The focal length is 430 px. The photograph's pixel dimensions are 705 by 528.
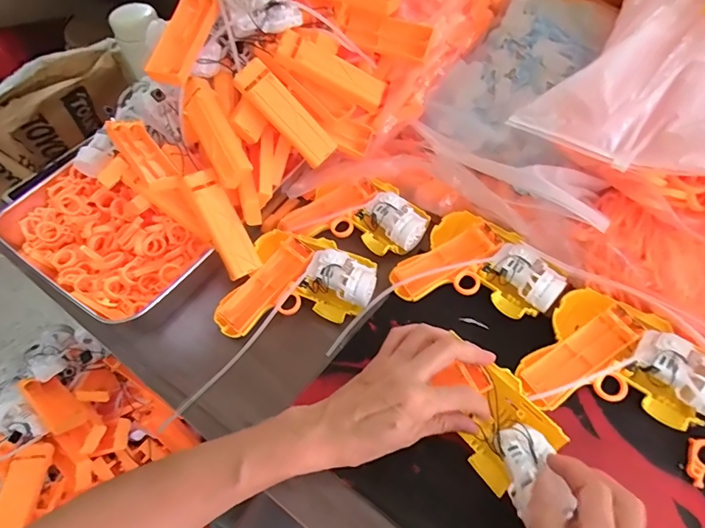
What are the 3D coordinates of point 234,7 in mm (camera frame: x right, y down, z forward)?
(-110, -241, 398)

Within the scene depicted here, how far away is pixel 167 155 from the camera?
0.441 m

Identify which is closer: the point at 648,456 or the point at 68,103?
the point at 648,456

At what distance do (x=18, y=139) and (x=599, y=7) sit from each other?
94.0 centimetres

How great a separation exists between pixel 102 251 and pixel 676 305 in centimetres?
56.5

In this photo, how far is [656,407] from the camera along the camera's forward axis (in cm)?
35.1

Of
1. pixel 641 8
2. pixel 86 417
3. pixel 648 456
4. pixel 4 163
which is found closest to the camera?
pixel 648 456

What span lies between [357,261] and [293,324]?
0.088 m

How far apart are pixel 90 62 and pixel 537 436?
991 mm

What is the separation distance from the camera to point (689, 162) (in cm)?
32.2

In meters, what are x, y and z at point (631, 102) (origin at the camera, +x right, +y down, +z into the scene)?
(0.222, -0.129, 0.338)

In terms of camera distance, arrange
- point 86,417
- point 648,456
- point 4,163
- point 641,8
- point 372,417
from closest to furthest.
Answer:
point 372,417, point 648,456, point 641,8, point 86,417, point 4,163

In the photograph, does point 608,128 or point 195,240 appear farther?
point 195,240

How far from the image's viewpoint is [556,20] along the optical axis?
1.484 feet

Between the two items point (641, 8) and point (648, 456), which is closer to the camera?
point (648, 456)

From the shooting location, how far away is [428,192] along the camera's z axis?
0.473 m

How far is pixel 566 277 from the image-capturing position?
1.328ft

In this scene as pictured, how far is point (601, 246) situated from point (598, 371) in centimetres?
11.4

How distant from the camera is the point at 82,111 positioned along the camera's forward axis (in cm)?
87.2

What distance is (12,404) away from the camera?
470 millimetres

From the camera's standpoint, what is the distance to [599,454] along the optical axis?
344 millimetres

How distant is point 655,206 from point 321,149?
0.297 metres

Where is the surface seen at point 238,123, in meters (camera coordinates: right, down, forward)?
(-0.111, -0.137, 0.414)
